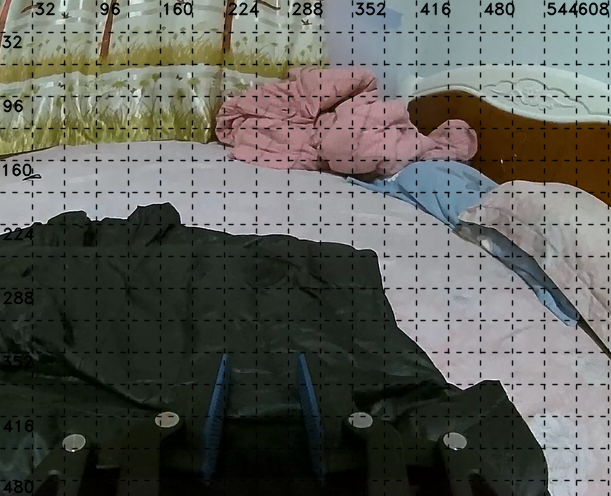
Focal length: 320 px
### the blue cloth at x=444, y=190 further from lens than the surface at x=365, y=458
yes

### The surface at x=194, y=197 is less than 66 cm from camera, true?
yes

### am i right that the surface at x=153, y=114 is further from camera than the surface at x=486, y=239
yes

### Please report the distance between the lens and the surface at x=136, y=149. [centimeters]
92.3 cm

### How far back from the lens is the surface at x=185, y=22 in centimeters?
91.9 cm

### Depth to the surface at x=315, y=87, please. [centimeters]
94.9 cm

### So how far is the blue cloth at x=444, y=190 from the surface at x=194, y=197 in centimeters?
54.2 cm

